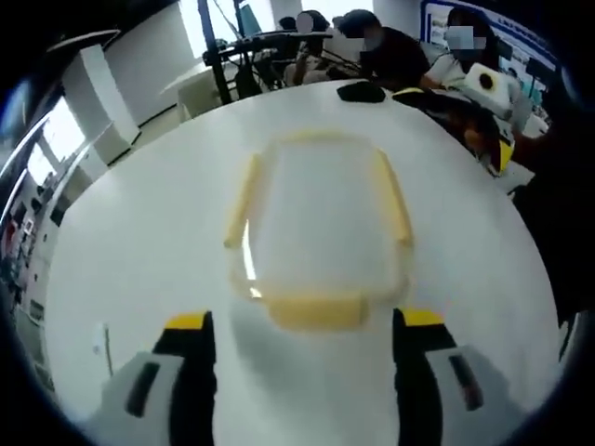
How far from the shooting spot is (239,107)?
35.1cm

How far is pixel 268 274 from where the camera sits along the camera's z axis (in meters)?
0.150

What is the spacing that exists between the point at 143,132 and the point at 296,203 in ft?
14.413

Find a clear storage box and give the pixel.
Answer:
[316, 217]

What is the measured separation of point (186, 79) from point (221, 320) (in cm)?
198.4

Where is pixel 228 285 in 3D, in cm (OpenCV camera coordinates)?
(-6.0, 5.2, 14.9)

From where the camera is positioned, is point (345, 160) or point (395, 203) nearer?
point (395, 203)

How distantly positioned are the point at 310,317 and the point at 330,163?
6.34 inches

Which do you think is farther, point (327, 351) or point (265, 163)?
point (265, 163)

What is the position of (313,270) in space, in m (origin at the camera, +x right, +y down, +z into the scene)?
(0.010, 0.037, 0.148)

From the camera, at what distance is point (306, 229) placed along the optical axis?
0.553 feet

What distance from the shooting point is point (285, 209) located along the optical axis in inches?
7.20

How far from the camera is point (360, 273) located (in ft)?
0.465

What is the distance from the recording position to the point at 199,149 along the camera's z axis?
0.276 metres

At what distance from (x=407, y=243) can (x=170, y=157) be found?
380 millimetres

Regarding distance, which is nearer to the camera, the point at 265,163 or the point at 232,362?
the point at 232,362

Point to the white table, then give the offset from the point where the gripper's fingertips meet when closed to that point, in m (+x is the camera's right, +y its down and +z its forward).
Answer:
(139,242), offset (-0.203, -0.025, 0.062)

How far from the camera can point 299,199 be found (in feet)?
0.617

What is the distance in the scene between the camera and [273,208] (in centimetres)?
18.6
